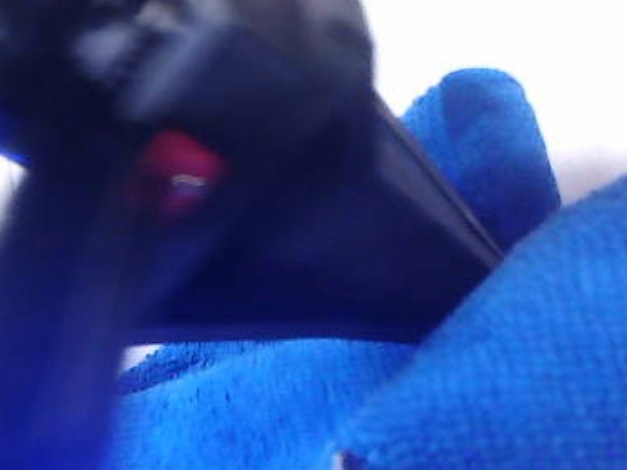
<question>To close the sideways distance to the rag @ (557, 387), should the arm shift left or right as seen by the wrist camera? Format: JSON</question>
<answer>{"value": "right"}</answer>
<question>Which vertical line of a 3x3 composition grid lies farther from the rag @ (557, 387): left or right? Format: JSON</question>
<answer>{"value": "left"}</answer>
